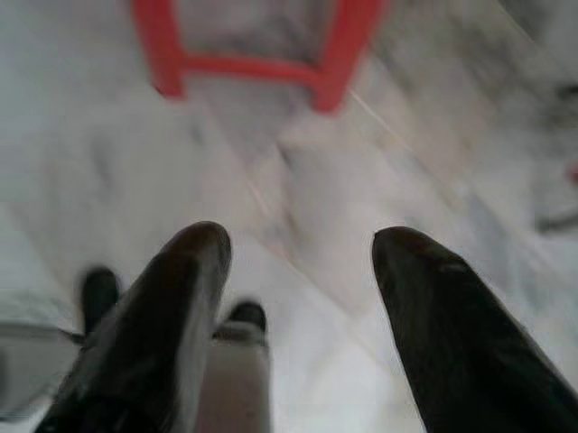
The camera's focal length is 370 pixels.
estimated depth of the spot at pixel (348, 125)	0.67m
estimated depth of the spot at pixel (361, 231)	0.67m
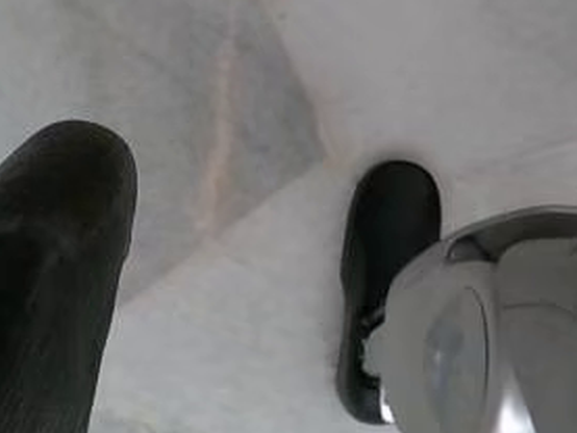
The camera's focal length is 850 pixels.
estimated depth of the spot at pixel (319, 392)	0.66m
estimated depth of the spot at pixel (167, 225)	0.65m
